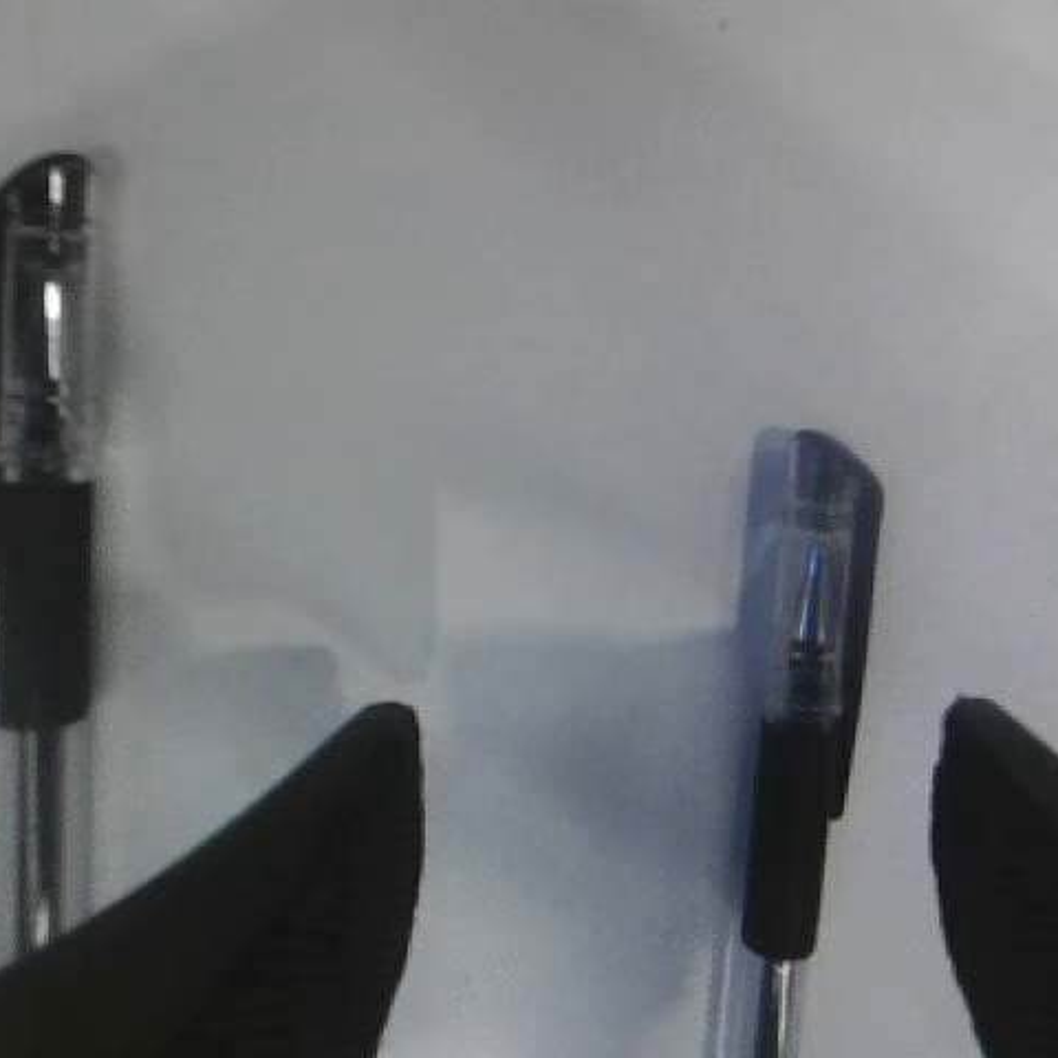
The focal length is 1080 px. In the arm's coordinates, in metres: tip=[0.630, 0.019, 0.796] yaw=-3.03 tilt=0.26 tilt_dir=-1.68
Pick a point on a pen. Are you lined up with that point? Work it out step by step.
Pen: at (34, 314)
Where the gripper would land: (668, 714)
Error right in the picture ≈ -0.074 m
Error up in the picture ≈ 0.051 m
Picture right, in the arm's axes = (cos(yaw), sin(yaw)) = (cos(-3.03), sin(-3.03)) = (-0.994, -0.111)
Picture up, in the arm's axes = (-sin(yaw), cos(yaw)) = (0.111, -0.994)
Move = error right × picture right + error up × picture up = -0.074 × (-0.994, -0.111) + 0.051 × (0.111, -0.994) = (0.079, -0.042) m
New position = tip + move = (0.630, 0.019) + (0.079, -0.042) = (0.709, -0.023) m
Length of the move = √(0.079² + (-0.042)²) = 0.089 m
Lined up (within 0.02 m)? 0.089 ≥ 0.02, so no
